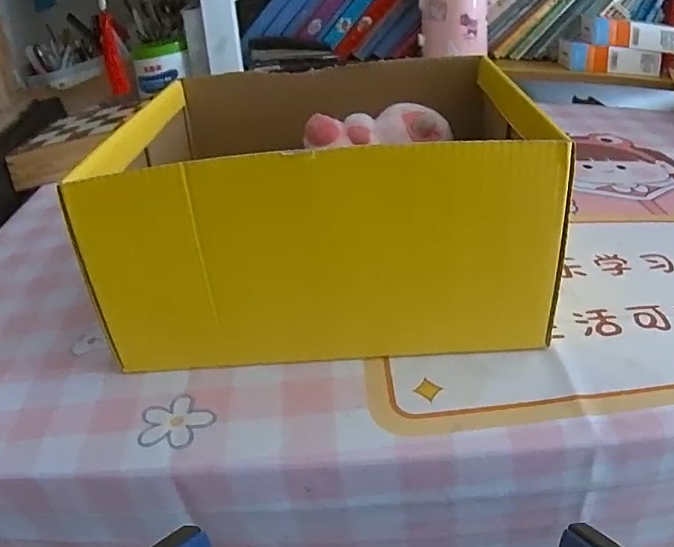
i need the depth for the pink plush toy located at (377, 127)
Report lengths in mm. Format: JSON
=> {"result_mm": 408}
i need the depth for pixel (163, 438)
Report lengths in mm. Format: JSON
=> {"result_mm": 275}
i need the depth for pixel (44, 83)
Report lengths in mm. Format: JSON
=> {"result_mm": 861}
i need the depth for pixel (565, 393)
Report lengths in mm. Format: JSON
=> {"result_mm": 277}
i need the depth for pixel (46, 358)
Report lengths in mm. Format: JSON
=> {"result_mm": 343}
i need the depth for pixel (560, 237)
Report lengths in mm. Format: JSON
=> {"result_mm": 270}
